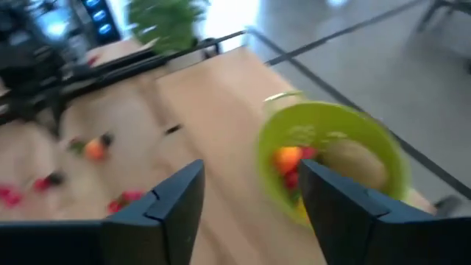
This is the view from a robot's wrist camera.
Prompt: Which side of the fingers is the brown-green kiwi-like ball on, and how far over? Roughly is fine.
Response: Right by 13 centimeters

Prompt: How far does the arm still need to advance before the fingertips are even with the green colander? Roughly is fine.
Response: Approx. 19 centimeters

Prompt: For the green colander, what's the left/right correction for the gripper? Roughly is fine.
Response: Right by 9 centimeters

